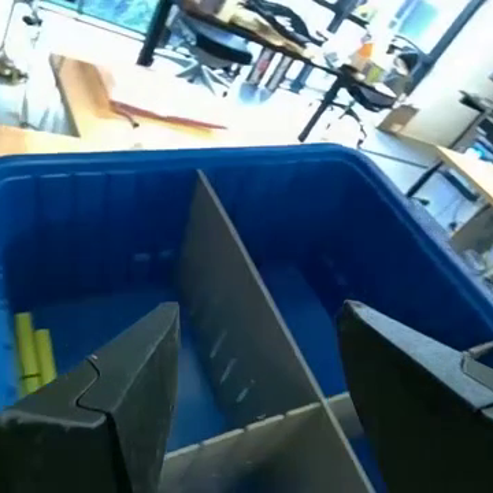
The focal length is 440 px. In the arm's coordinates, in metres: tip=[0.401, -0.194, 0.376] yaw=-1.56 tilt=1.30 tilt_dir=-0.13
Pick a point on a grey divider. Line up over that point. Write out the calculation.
Grey divider: at (243, 343)
Going straight down, the gripper lands: below the image
Gap right in the image ≈ 0.121 m
Gap up in the image ≈ 0.196 m
Image right, in the arm's axes = (cos(yaw), sin(yaw)) = (cos(-1.56), sin(-1.56)) = (0.011, -1.000)
Image up, in the arm's axes = (-sin(yaw), cos(yaw)) = (1.000, 0.011)
Move = gap right · image right + gap up · image up = 0.121 · (0.011, -1.000) + 0.196 · (1.000, 0.011) = (0.197, -0.119) m
Target = tip + move = (0.401, -0.194) + (0.197, -0.119) = (0.598, -0.313) m
Length of the move = √(0.197² + (-0.119)²) = 0.230 m
Lined up before moving (within 0.02 m)? 0.230 ≥ 0.02, so no
